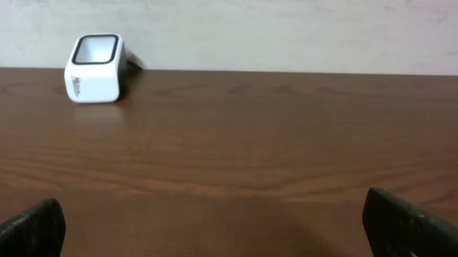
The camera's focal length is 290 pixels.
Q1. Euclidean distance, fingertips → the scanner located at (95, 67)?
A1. 44 centimeters, roughly.

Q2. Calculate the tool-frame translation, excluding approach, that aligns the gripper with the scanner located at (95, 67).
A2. Go 18 centimeters to the left and 6 centimeters down.

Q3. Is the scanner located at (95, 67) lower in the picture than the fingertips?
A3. No.

